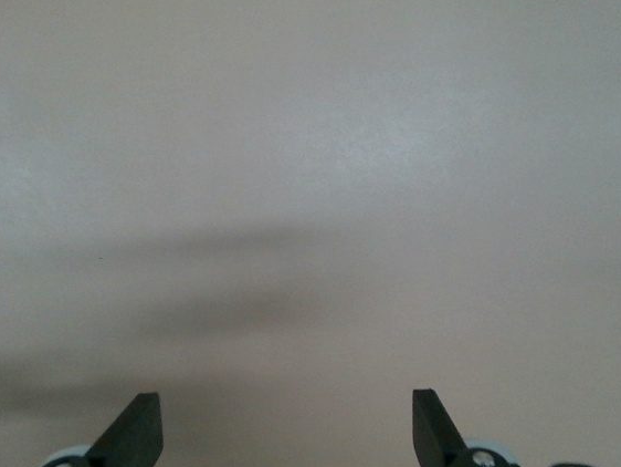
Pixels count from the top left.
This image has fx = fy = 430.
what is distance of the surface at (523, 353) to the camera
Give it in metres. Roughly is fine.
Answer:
0.56m
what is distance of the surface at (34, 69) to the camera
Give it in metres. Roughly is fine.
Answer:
0.52m
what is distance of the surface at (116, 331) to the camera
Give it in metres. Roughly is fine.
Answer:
0.57m
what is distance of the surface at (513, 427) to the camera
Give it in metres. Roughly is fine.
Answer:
0.57m
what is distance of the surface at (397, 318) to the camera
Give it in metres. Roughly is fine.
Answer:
0.56m
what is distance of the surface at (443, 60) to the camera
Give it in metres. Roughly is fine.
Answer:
0.51m
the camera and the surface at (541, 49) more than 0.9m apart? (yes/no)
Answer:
No
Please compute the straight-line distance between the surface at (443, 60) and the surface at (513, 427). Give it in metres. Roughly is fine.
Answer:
0.49m
